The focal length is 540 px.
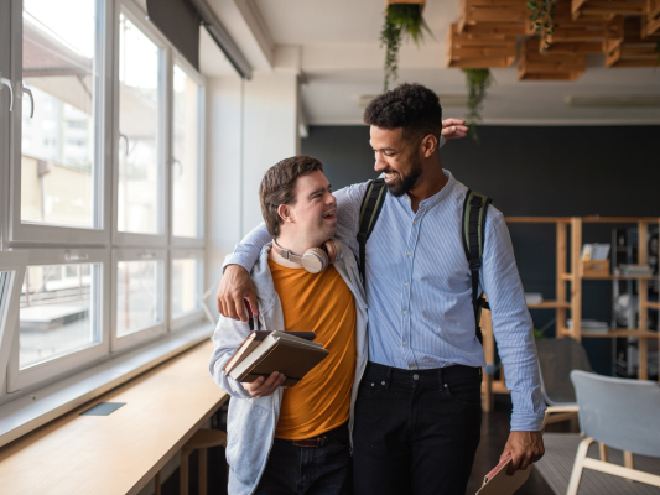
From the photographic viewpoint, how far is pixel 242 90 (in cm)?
516

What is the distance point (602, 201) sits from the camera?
7253 mm

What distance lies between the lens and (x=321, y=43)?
5.01 m

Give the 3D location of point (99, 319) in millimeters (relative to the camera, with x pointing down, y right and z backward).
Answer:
(399, -1268, -2961)

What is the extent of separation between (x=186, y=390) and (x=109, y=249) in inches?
37.1

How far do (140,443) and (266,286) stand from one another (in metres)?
0.84

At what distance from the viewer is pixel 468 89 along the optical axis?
5.28 meters

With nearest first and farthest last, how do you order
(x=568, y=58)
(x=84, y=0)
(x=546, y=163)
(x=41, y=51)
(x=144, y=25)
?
(x=41, y=51) → (x=84, y=0) → (x=144, y=25) → (x=568, y=58) → (x=546, y=163)

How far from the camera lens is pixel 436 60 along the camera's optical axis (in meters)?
4.92

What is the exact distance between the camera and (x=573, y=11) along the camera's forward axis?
12.3 feet

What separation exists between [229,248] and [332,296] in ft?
12.1

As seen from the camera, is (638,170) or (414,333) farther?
(638,170)

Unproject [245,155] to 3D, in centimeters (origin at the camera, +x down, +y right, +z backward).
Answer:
(-89, -81, -516)

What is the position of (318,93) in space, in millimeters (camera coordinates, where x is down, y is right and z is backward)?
(-1702, -123, -5934)

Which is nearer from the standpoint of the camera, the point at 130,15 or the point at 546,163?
the point at 130,15

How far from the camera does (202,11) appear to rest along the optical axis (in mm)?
3638

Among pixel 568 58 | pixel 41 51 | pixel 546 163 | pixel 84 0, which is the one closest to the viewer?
pixel 41 51

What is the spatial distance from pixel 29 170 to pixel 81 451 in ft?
4.03

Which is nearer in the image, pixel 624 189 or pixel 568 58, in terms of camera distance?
pixel 568 58

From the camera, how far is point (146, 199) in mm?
3792

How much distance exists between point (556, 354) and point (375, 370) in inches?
132

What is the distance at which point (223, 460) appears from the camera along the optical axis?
3819mm

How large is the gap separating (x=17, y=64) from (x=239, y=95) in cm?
315
